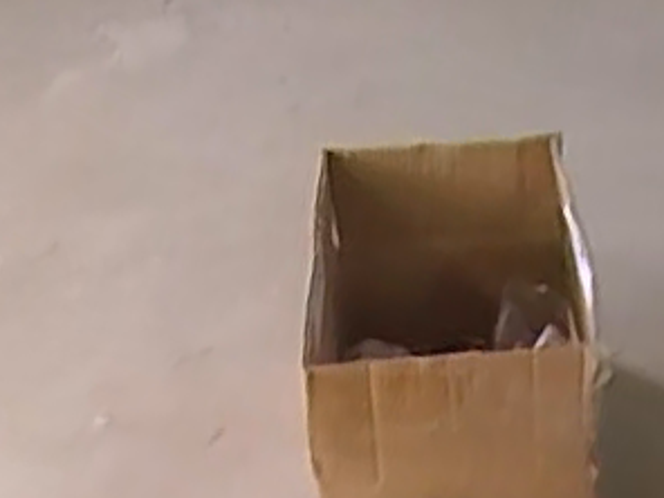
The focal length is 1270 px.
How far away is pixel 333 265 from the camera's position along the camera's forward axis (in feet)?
4.733

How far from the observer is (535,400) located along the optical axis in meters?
1.134

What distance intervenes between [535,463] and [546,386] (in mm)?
91

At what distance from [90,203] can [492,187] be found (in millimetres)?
814

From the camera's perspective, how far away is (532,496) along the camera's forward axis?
3.918 ft

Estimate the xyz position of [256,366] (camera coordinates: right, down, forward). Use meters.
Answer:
(-0.091, 0.144, 1.544)

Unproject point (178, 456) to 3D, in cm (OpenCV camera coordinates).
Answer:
(-18.3, 24.8, 151.2)

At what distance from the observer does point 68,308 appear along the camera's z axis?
181.3cm

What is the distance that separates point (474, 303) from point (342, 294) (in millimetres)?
166

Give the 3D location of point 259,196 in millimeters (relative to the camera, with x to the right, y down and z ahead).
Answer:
(-106, -76, 1889)

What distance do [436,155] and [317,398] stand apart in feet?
1.264

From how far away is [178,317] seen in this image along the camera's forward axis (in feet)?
5.591

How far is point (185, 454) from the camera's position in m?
1.516

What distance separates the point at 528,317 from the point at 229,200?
83.1 centimetres

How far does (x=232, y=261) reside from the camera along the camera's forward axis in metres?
1.773

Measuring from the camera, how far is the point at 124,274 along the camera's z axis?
72.32 inches

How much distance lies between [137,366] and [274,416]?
26.8 cm

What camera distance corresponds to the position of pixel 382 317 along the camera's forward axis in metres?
1.501
